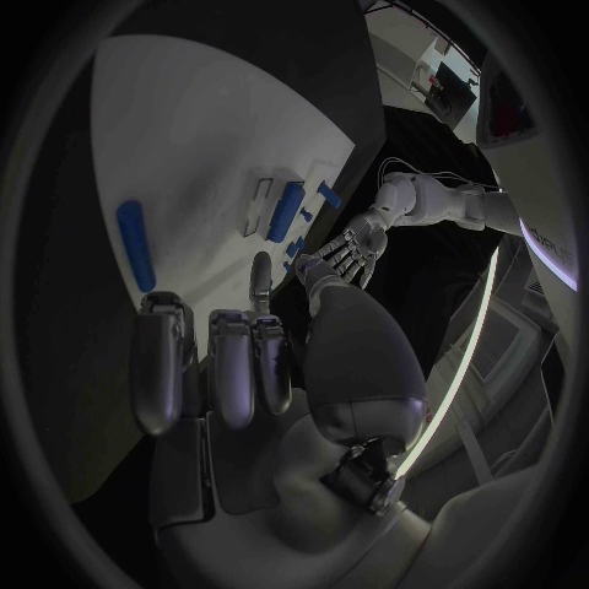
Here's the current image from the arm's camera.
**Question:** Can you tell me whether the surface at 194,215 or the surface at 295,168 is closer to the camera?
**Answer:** the surface at 194,215

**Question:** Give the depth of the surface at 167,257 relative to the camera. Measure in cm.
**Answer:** approximately 10.3 cm

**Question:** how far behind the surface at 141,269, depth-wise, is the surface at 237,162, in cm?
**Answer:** approximately 2.5 cm

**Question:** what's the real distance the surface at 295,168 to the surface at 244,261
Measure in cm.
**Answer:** approximately 11.5 cm

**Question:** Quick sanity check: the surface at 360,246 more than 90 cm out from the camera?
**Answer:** nope

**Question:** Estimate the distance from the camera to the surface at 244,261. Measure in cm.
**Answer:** approximately 21.7 cm

